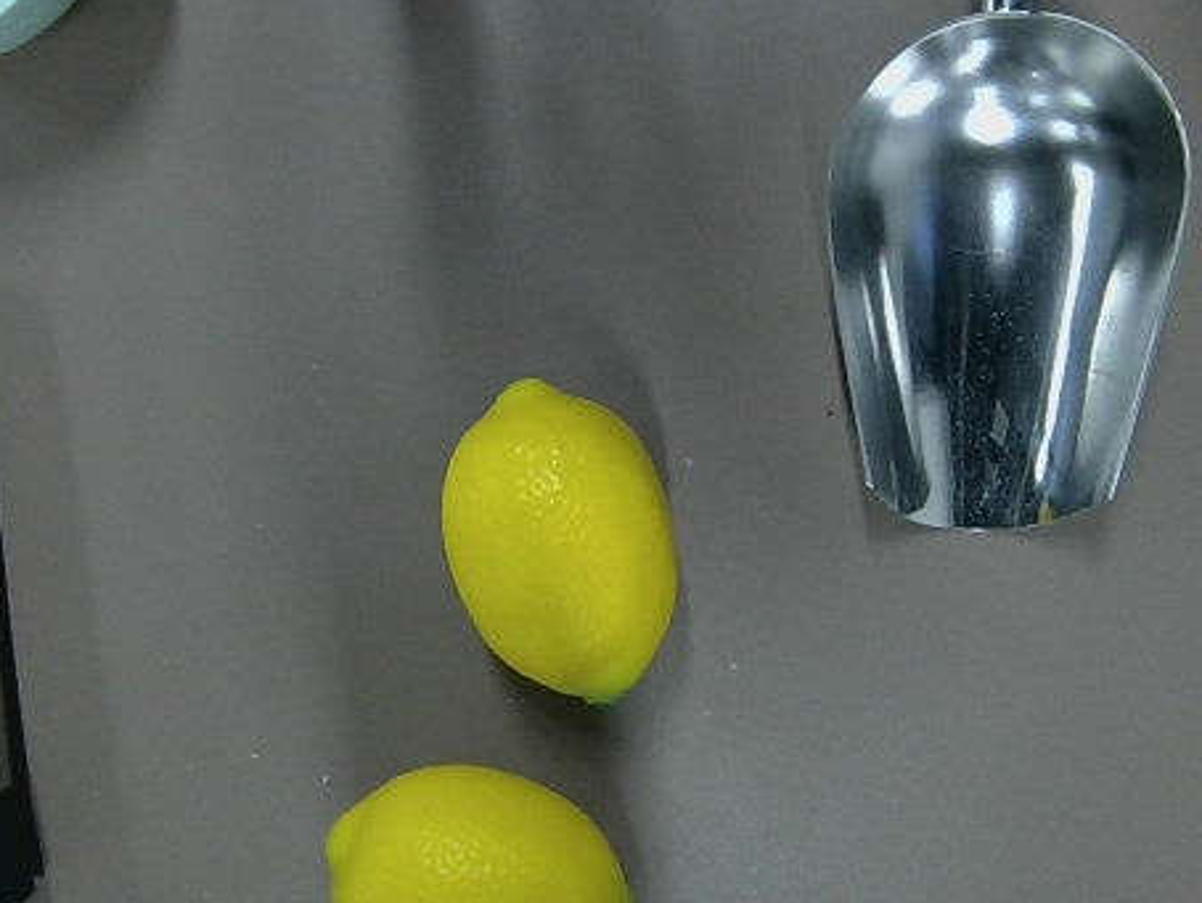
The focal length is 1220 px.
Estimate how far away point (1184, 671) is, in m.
0.360
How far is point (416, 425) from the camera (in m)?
0.393
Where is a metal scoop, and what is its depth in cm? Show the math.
Position in the image: (1010, 162)
Endpoints: (843, 133), (1182, 133)
Apparent size = 1182 - 843 = 339 px
Real size ≈ 9.0 cm
Depth = focal length · real size / apparent size = 1220 · 9.0 / 339 = 32.4 cm
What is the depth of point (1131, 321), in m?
0.343
